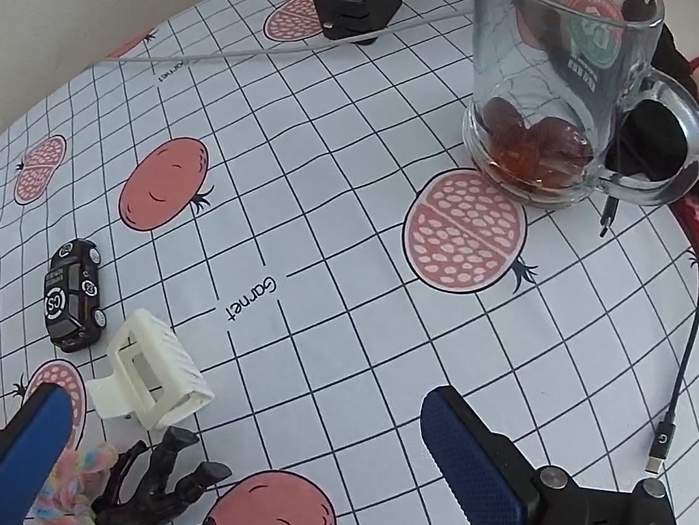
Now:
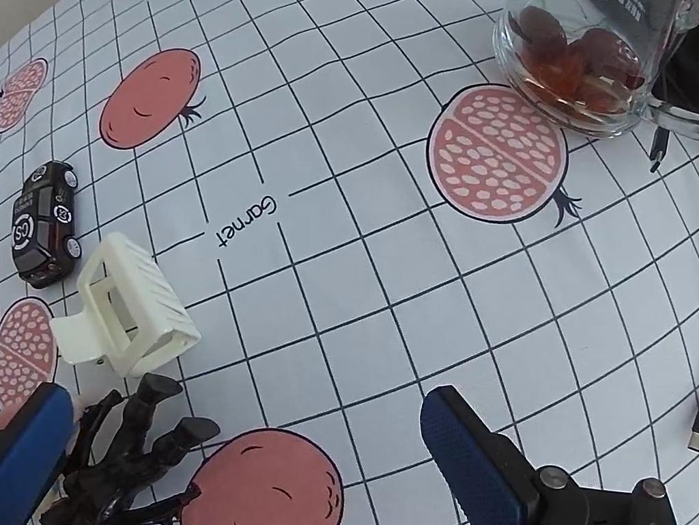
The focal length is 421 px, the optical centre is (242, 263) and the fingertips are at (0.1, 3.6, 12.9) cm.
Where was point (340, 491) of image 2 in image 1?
[334, 520]
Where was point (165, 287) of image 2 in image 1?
[184, 354]
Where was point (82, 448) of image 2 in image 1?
[112, 489]
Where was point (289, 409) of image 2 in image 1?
[289, 454]
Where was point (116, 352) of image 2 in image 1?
[143, 409]
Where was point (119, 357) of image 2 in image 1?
[146, 413]
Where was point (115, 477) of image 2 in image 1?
[142, 513]
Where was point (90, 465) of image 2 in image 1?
[119, 503]
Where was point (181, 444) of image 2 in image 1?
[201, 483]
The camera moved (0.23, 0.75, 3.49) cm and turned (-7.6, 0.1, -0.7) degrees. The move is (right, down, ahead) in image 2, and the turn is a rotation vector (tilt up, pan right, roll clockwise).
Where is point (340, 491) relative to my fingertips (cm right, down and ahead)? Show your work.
Same point in image 1: (334, 520)
Lens distortion: too large to triangulate
Estimated depth ≈ 13.7 cm
Right of the camera ≈ 3.7 cm
Down from the camera ≈ 8.5 cm
Offset = (right, down, depth) − fingertips = (3.7, 8.5, 13.7) − (0.1, 3.6, 12.9) = (3.6, 4.9, 0.8) cm
Is that point where the fingertips would close? no
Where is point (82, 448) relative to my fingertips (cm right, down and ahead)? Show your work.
Same point in image 1: (112, 489)
Lens distortion: large, but it mostly cancels out here
With the camera's turn undone = (112, 489) rotated by (7.6, -0.1, 0.7) degrees = (117, 420)
Disparity in x = 117 − 82 = 35 px
Pixels from centre = 117 − 242 = -125 px
Depth = (focal length × move right − pixels from centre × move ahead) ÷ disparity = (421 × 0.23 − (-125) × 3.49) ÷ 35 = (96.83 − (-436.25)) ÷ 35 = 533.08 ÷ 35 = 15.2 cm
Right of the camera ≈ -6.6 cm
Down from the camera ≈ 7.6 cm
Offset = (right, down, depth) − fingertips = (-6.6, 7.6, 15.2) − (0.1, 3.6, 12.9) = (-6.7, 4.0, 2.3) cm
Is that point where the fingertips would close? no
